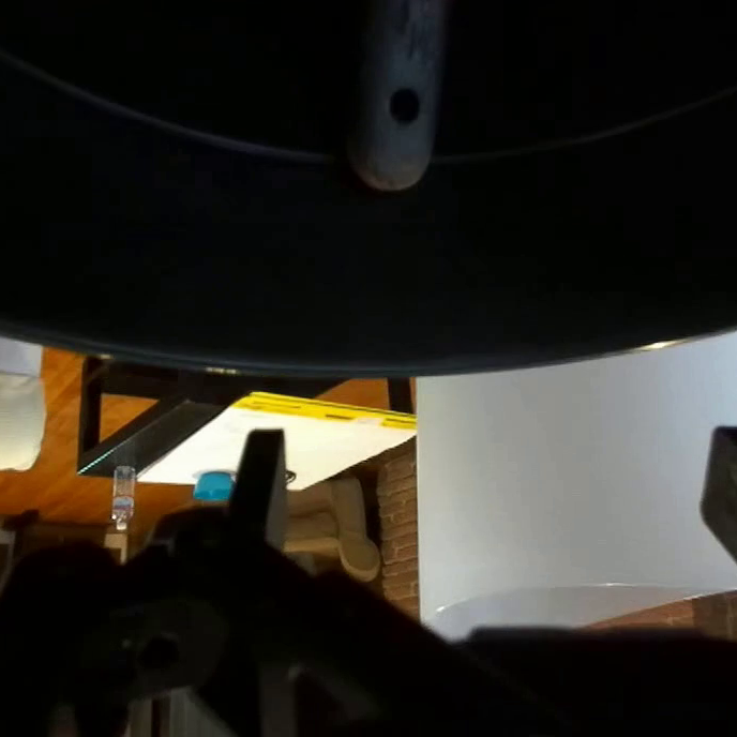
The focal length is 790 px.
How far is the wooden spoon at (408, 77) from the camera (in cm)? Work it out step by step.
Physical size: about 2.1 cm
Endpoints: (361, 71), (440, 81)
Apparent size = sqrt((440 - 361)^2 + (81 - 71)^2) = 80 px
Distance = focal length * physical size / apparent size = 790 * 2.1 / 80 = 20.7 cm
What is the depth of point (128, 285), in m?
0.188
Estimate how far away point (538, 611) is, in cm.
32.8
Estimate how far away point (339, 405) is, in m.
1.823
